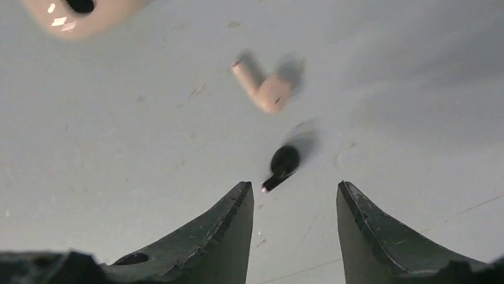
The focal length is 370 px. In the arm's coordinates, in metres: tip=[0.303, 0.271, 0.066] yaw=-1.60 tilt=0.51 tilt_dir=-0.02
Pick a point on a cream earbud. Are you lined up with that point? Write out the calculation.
Cream earbud: at (269, 94)
Going straight down, the gripper lands at: (295, 142)
Error right in the image ≈ -0.012 m
Error up in the image ≈ 0.029 m
Image right, in the arm's axes = (cos(yaw), sin(yaw)) = (cos(-1.60), sin(-1.60)) = (-0.029, -1.000)
Image up, in the arm's axes = (-sin(yaw), cos(yaw)) = (1.000, -0.029)
Move = error right × image right + error up × image up = -0.012 × (-0.029, -1.000) + 0.029 × (1.000, -0.029) = (0.029, 0.011) m
New position = tip + move = (0.303, 0.271) + (0.029, 0.011) = (0.332, 0.282) m
Length of the move = √(0.029² + 0.011²) = 0.031 m
Lined up (within 0.02 m)? 0.031 ≥ 0.02, so no
